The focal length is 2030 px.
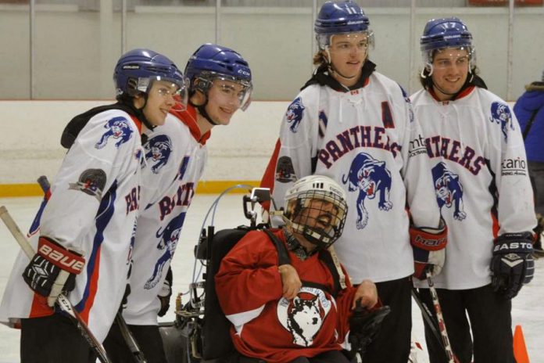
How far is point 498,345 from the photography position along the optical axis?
5816mm

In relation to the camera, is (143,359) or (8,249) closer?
(143,359)

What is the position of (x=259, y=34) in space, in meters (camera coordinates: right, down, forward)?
(-0.11, -1.38, 19.05)

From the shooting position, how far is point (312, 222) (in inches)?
207

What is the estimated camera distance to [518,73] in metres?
19.3

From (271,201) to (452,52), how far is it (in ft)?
2.24

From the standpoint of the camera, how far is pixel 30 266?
457 centimetres

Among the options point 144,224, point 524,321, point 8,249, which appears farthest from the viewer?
point 8,249

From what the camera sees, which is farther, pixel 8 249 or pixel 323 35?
pixel 8 249

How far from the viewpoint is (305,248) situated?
538 cm

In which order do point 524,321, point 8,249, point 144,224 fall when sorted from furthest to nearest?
1. point 8,249
2. point 524,321
3. point 144,224

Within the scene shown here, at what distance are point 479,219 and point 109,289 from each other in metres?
1.45

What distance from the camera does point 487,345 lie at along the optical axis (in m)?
5.85

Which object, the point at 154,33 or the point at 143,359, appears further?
the point at 154,33

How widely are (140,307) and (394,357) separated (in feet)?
2.42

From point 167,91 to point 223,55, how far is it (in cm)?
54

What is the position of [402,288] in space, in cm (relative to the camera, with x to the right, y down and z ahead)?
(37, 30, 572)

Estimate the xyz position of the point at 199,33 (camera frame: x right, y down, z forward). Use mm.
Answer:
(-664, -1360, 18656)

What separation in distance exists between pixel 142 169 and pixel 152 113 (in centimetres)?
31

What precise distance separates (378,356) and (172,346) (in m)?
0.69

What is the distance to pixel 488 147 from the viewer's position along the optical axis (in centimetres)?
585

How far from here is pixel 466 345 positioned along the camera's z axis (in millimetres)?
6270

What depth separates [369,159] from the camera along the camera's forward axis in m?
5.62
